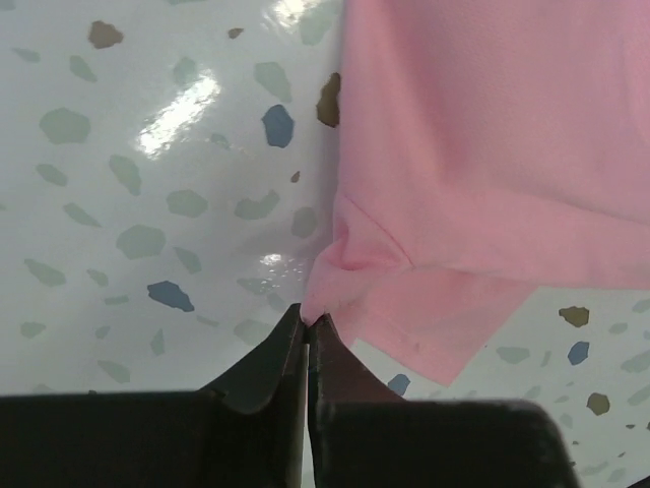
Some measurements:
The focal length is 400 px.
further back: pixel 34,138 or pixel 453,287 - Pixel 453,287.
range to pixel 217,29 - 0.136 meters.
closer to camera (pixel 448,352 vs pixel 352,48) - Pixel 352,48.
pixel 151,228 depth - 0.163 meters.
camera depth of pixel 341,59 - 0.144 meters.
